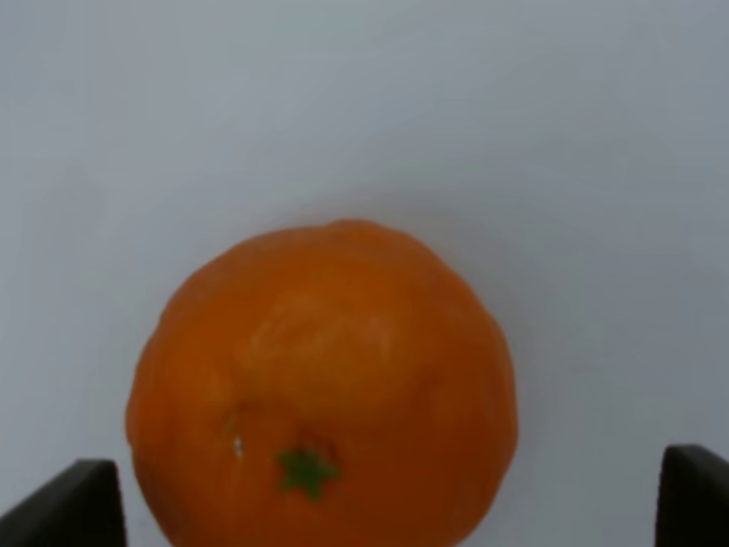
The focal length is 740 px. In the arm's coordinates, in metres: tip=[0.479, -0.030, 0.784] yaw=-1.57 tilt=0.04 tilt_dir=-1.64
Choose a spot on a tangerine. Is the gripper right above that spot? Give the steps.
Tangerine: at (322, 413)
Where the gripper would land: (392, 494)
Error right in the image ≈ -0.011 m
Error up in the image ≈ 0.017 m
Image right, in the arm's axes = (cos(yaw), sin(yaw)) = (cos(-1.57), sin(-1.57)) = (0.001, -1.000)
Image up, in the arm's axes = (-sin(yaw), cos(yaw)) = (1.000, 0.001)
Move = error right × image right + error up × image up = -0.011 × (0.001, -1.000) + 0.017 × (1.000, 0.001) = (0.017, 0.011) m
Target = tip + move = (0.479, -0.030) + (0.017, 0.011) = (0.496, -0.019) m
Length of the move = √(0.017² + 0.011²) = 0.02025 m
Lined up (within 0.02 m)? 0.02025 ≥ 0.02, so no
